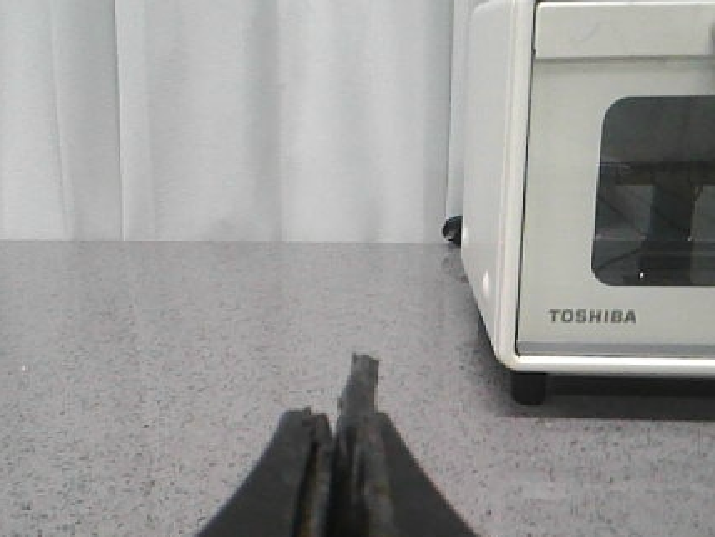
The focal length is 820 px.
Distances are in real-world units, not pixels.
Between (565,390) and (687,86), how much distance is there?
16.3 centimetres

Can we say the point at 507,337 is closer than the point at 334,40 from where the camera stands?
Yes

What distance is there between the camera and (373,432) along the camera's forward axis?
4.34 inches

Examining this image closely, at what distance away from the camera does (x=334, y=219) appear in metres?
0.778

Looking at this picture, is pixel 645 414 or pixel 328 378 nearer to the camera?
pixel 645 414

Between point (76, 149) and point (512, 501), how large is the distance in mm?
575

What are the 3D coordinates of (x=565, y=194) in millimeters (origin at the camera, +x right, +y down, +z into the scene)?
(95, -34, 378)

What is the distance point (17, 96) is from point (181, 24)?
16.6 centimetres

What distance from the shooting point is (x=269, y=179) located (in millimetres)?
767

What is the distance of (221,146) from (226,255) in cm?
10.2

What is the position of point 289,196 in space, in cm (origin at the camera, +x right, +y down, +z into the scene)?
(-6.4, -6.8, 77.1)

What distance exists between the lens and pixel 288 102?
74.6 centimetres

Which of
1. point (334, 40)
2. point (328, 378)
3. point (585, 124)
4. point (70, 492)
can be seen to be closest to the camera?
point (70, 492)

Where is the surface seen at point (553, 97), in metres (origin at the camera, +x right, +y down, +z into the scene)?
(0.087, -0.075, 0.366)

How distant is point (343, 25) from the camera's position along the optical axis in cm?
72.8

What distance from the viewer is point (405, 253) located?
0.747 m

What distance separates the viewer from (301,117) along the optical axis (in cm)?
75.1

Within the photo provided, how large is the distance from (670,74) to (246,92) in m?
0.457

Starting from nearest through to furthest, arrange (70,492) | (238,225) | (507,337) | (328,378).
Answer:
(70,492) < (507,337) < (328,378) < (238,225)

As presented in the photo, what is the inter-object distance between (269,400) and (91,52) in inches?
17.54

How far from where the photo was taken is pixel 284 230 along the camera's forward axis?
30.72 inches

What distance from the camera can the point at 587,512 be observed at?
0.324 metres

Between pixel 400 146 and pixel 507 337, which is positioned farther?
pixel 400 146
